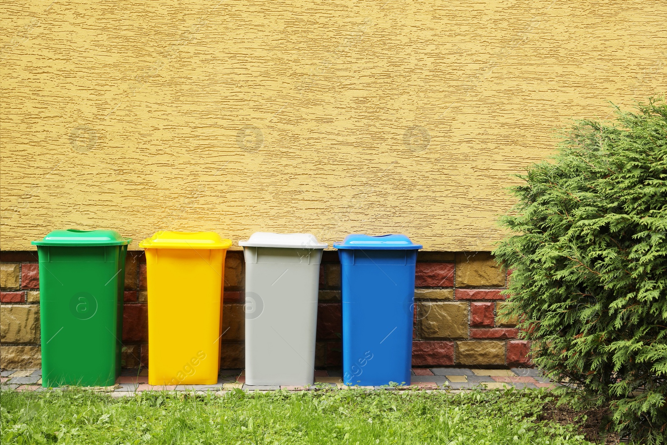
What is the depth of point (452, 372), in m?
4.54
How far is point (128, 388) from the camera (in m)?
3.92
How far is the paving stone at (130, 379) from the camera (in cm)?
415.2
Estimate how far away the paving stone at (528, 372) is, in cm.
455.9
